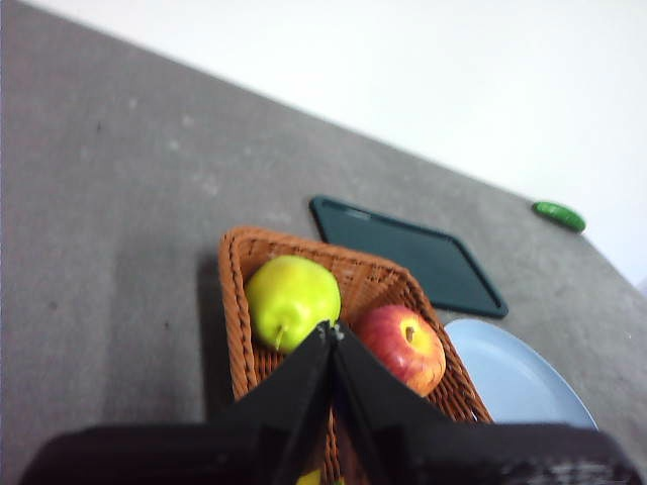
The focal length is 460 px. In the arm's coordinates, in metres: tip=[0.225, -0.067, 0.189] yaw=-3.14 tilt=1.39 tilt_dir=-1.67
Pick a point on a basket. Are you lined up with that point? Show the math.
Basket: pixel (244, 304)
Where the gripper would land, going straight down: below the picture
Gap right in the picture ≈ -0.005 m
Gap up in the picture ≈ 0.129 m
Picture right, in the arm's axes = (cos(yaw), sin(yaw)) = (cos(-3.14), sin(-3.14)) = (-1.000, -0.002)
Picture up, in the arm's axes = (-sin(yaw), cos(yaw)) = (0.002, -1.000)
Move = gap right × picture right + gap up × picture up = -0.005 × (-1.000, -0.002) + 0.129 × (0.002, -1.000) = (0.005, -0.129) m
New position = tip + move = (0.225, -0.067) + (0.005, -0.129) = (0.230, -0.196) m
Length of the move = √(0.005² + (-0.129)²) = 0.129 m
Lined up (within 0.02 m)? 0.129 ≥ 0.02, so no
